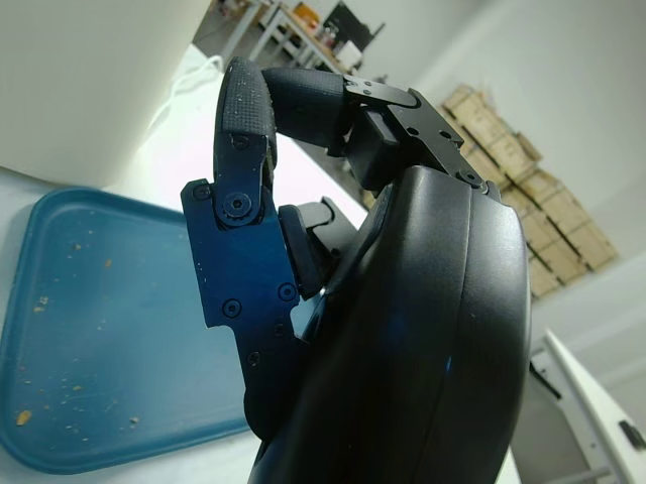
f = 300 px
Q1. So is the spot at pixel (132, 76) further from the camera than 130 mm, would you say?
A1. yes

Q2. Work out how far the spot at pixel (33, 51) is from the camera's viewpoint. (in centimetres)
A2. 14.5 cm

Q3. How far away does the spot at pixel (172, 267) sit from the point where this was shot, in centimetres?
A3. 22.9 cm

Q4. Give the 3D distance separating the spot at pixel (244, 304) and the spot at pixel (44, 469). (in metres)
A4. 0.140 m

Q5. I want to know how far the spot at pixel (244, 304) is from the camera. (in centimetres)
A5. 6.9 cm

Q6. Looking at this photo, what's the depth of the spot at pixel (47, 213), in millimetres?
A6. 188 mm

